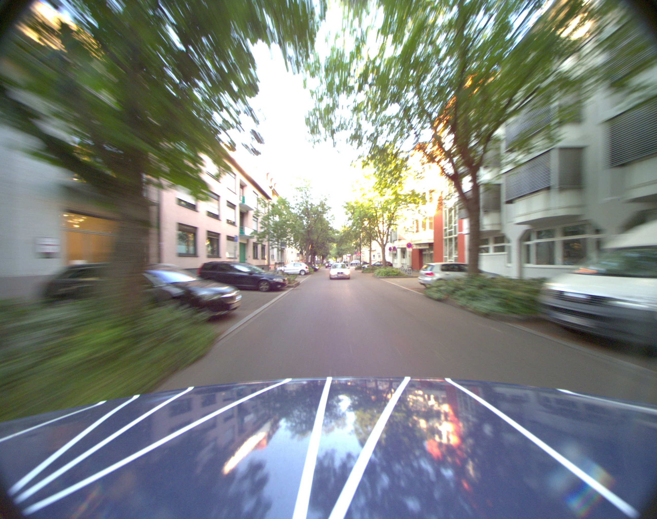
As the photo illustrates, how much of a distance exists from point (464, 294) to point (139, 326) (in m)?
8.90

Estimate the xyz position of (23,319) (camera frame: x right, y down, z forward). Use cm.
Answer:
(-563, 106, 424)

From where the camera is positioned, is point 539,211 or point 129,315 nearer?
point 129,315

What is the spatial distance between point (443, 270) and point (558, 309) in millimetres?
7392

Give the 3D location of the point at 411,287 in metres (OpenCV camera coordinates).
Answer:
(5.28, 1.62, 14.87)

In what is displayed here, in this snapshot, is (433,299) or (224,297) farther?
(433,299)

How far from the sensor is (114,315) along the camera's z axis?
117 inches

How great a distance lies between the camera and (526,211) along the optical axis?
1149cm

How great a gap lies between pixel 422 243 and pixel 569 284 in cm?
2167

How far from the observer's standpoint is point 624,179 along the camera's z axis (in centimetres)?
852

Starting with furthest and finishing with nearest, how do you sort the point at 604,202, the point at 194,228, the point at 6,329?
the point at 194,228 → the point at 604,202 → the point at 6,329

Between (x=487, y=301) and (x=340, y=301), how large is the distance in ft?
16.9

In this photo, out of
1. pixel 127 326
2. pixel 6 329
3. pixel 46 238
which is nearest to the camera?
pixel 127 326

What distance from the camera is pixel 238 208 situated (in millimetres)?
22011

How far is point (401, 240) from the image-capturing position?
3334 centimetres

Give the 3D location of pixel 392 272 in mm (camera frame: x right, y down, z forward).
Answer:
(5933, 995, 21741)

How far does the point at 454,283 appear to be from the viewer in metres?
10.4

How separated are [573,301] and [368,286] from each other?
36.5 feet

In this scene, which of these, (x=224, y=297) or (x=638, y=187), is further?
(x=638, y=187)

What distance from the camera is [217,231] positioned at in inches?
709

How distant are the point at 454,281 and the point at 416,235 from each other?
57.1 ft

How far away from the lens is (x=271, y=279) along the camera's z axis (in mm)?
11896

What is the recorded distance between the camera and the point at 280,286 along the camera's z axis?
39.1 feet
